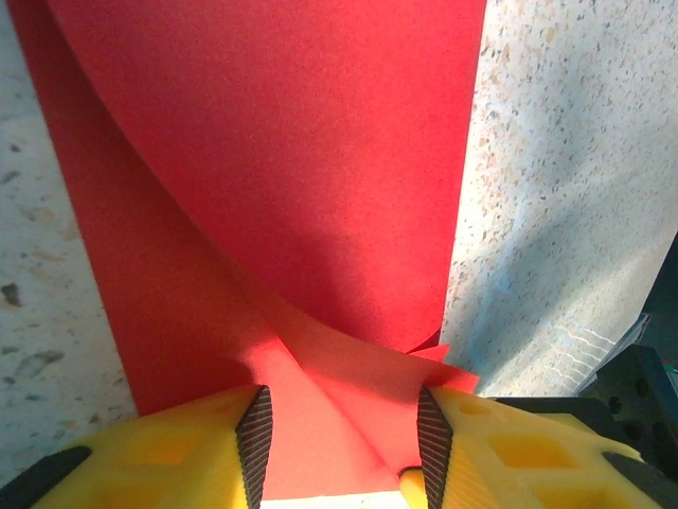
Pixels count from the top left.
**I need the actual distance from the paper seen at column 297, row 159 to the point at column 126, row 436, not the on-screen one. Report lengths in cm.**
around 5.6 centimeters

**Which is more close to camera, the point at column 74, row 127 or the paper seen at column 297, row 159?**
the point at column 74, row 127

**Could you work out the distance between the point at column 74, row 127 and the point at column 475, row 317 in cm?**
around 14.7 centimeters

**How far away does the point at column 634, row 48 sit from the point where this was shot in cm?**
around 17.0 centimeters

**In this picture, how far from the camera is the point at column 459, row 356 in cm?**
around 16.7 centimeters

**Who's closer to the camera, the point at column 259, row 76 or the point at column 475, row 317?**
the point at column 259, row 76

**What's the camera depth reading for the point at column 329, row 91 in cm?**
around 7.7 centimeters

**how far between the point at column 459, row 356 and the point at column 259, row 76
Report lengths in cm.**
around 13.7 centimeters

